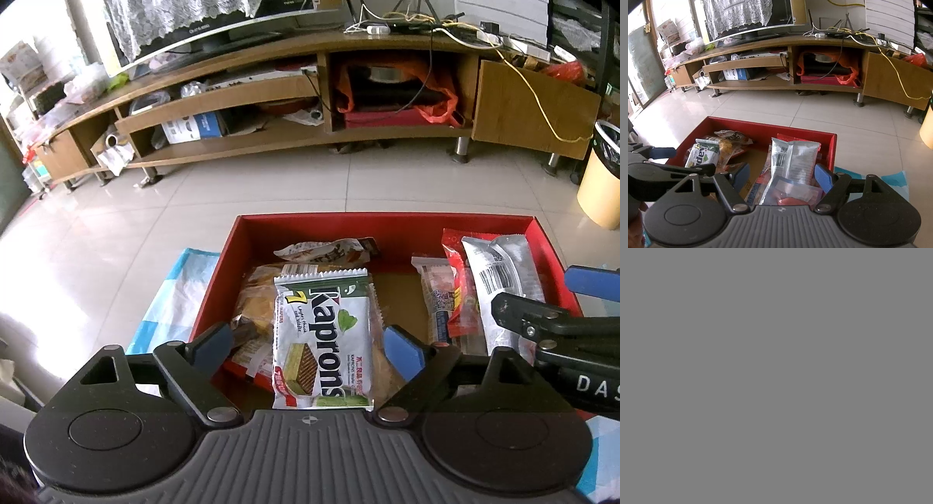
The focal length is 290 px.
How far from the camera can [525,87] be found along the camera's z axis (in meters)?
0.473

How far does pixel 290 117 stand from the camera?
33.30 inches

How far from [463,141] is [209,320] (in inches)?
33.97

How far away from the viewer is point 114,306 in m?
0.652

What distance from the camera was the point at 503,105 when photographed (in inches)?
21.30

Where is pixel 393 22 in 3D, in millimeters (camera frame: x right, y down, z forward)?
(221, -640, 555)

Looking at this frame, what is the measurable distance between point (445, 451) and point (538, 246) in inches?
9.49

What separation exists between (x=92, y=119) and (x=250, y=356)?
1.378 metres

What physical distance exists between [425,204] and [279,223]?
22.26 inches

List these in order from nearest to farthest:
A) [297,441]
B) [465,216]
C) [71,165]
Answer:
1. [297,441]
2. [465,216]
3. [71,165]

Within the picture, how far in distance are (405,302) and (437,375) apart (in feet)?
0.590

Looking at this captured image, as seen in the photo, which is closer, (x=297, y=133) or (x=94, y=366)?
(x=94, y=366)

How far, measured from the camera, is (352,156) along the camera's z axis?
0.861 meters

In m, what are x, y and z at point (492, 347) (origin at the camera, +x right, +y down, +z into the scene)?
(0.122, 0.058, 0.162)

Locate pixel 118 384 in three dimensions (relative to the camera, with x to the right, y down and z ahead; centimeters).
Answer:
(-5.4, 3.4, 6.3)

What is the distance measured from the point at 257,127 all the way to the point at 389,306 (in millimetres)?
783

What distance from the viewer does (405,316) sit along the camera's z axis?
24.0 cm

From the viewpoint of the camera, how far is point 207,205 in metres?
0.831

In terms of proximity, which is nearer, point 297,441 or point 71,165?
point 297,441

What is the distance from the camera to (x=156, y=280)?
2.229 ft

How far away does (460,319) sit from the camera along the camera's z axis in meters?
0.190

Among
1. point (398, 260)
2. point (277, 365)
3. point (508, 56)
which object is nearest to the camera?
point (277, 365)
